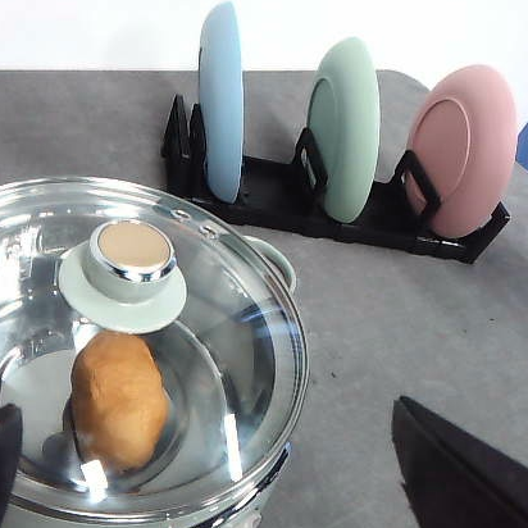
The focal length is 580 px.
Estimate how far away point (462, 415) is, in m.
0.569
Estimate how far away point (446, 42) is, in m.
1.171
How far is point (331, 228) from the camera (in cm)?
69.8
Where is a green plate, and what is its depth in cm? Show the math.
Location: (344, 107)
Opposite edges: (344, 40), (344, 222)
Apparent size = 222 − 40 = 182 px
Real size ≈ 19.5 cm
Distance from the camera = focal length × real size / apparent size = 580 × 19.5 / 182 = 62.1 cm
